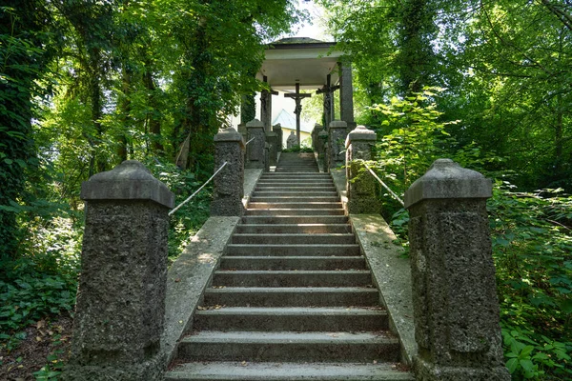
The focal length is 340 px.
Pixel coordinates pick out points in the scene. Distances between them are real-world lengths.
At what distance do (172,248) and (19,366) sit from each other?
2460 millimetres

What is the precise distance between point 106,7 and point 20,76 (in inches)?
69.7

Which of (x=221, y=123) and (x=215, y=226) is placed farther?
(x=221, y=123)

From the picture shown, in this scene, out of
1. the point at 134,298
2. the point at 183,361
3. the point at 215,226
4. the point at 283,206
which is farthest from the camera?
the point at 283,206

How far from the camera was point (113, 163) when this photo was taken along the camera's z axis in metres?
10.1

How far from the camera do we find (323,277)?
3.82m

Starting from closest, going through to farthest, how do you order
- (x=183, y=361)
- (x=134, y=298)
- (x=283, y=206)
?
(x=134, y=298), (x=183, y=361), (x=283, y=206)

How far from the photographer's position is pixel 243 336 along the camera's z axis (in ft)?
9.63

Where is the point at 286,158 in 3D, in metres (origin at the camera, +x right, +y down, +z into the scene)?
(0.02, -1.21, 12.76)

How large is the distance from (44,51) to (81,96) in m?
4.20

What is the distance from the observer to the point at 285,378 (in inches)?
96.4

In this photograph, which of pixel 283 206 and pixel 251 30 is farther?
pixel 251 30

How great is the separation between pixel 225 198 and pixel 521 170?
25.5 ft

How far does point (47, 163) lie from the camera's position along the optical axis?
15.4 ft

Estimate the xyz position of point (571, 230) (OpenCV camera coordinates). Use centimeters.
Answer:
(265, 38, 311)

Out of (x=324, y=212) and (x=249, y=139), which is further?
(x=249, y=139)

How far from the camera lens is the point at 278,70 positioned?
14500 mm

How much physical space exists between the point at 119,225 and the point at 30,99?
11.5ft

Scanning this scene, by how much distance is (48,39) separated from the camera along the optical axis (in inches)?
178

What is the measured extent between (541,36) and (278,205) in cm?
528

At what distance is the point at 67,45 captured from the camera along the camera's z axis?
5055 millimetres

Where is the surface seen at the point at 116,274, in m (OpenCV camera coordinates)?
(-1.13, 0.56, 2.24)

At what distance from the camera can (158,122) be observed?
10156mm
